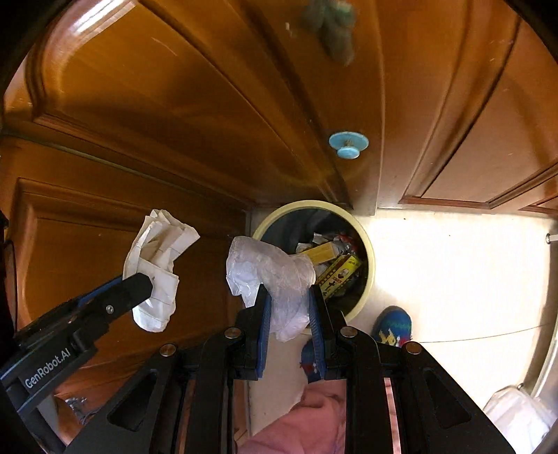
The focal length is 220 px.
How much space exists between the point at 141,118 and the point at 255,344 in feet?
0.787

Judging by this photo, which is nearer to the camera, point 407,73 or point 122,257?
point 407,73

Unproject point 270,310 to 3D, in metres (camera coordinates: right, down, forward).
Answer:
(-0.009, 0.041, 0.115)

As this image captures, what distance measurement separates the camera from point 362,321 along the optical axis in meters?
0.527

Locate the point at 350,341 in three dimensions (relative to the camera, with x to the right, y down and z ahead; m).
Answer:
(0.024, 0.039, 0.071)

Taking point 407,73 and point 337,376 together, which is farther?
point 407,73

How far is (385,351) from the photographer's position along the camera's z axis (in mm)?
68

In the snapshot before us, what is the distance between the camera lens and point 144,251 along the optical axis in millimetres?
153

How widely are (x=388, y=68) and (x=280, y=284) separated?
0.572 ft

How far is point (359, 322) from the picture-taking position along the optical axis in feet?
1.739

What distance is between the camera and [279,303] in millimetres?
123

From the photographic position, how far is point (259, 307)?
0.099 m

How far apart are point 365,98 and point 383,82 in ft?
0.087

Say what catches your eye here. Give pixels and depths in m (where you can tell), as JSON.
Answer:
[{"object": "bin", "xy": [370, 258]}, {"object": "paper", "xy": [157, 255], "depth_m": 0.160}, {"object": "crumpled clear plastic wrapper", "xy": [272, 269]}]

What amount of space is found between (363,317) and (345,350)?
1.708 ft

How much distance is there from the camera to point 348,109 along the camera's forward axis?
174 millimetres

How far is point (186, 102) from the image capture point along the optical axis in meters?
0.161

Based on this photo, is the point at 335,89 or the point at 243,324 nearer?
the point at 243,324
